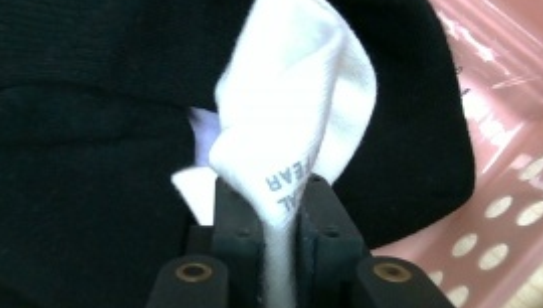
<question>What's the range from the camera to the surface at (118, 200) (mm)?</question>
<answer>132 mm.</answer>
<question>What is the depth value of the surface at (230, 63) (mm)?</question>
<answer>132 mm.</answer>
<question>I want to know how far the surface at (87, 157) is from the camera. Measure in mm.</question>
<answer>130 mm.</answer>
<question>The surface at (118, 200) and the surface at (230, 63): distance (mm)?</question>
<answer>54 mm.</answer>
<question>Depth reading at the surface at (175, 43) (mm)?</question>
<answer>131 mm.</answer>
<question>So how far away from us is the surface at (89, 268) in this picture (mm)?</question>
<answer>130 mm.</answer>
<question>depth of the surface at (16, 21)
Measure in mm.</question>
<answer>141 mm.</answer>
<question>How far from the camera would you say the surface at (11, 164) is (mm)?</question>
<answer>126 mm.</answer>
